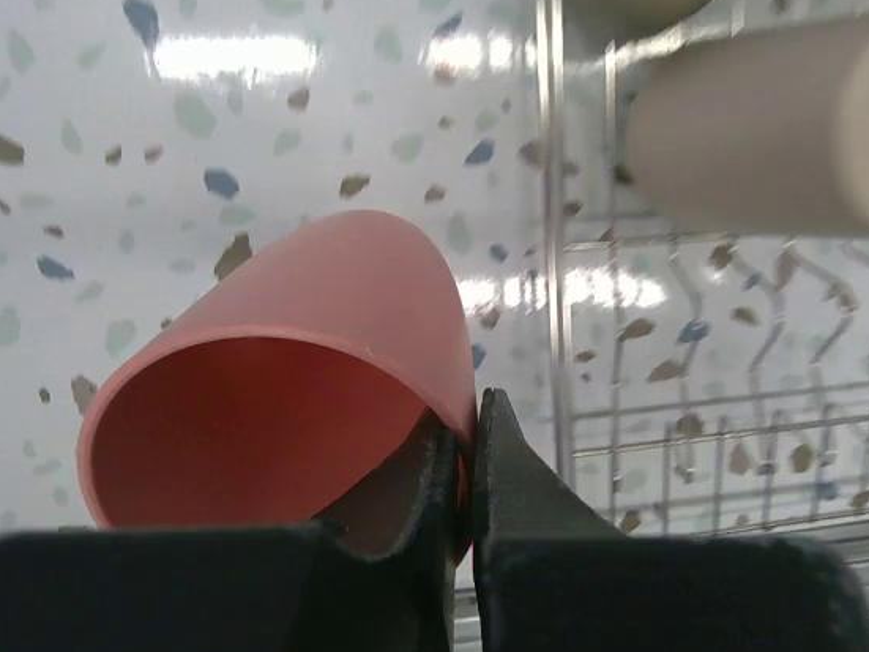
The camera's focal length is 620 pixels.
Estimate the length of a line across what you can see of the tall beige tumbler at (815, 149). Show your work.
Real span: about 5.9 cm
Opposite edges: (815, 26), (815, 234)
Span in the image = 234 - 26 = 208 px
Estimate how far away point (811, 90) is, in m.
0.16
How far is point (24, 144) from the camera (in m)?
0.27
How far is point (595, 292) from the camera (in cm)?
32.2
